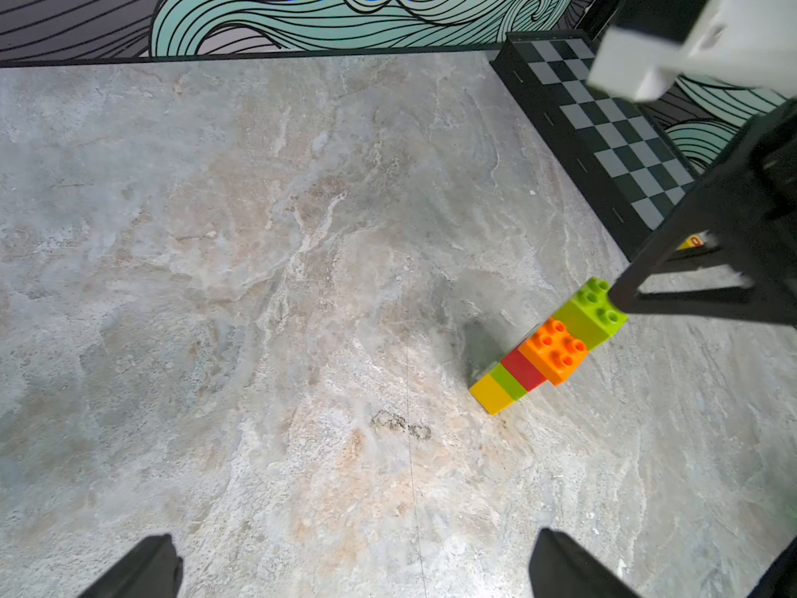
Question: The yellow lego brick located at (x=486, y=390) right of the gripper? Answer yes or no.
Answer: Yes.

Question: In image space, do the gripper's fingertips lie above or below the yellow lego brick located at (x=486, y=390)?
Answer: Below.

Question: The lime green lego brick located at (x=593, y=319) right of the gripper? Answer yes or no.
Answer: Yes.

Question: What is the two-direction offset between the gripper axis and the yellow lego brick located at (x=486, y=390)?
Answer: 12.1 centimeters right and 10.4 centimeters down.

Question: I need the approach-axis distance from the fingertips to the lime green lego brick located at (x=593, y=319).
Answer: Around 16.6 centimeters.

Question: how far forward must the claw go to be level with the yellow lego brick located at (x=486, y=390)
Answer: Around 21.8 centimeters.

